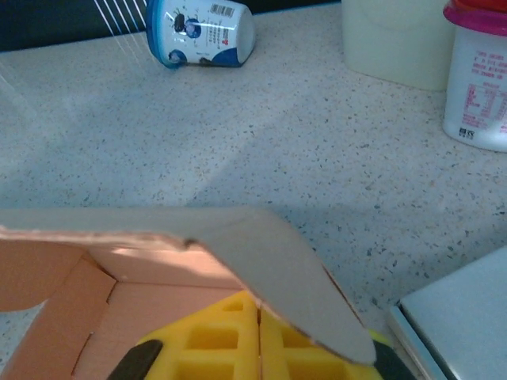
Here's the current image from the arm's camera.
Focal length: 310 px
Q: If the camera were level and pointing due south, would the cardboard seen at (116,272) be toward the west or east?
A: East.
Q: After the wrist spins the camera 180 degrees about its viewing axis, where does the cardboard seen at (116,272) appear, right or left?
A: Right.
